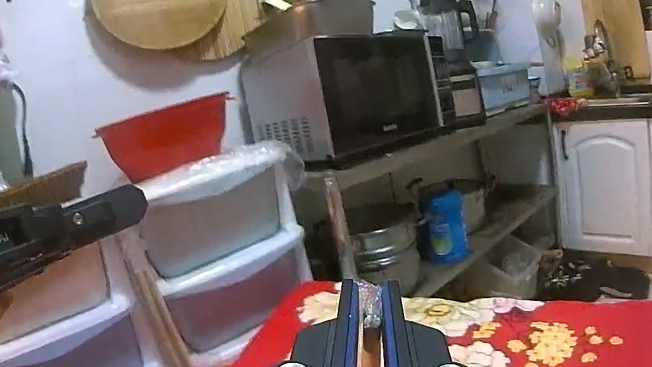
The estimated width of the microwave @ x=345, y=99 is 27.8 cm.
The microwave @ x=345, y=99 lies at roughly 86.0 cm from the camera.
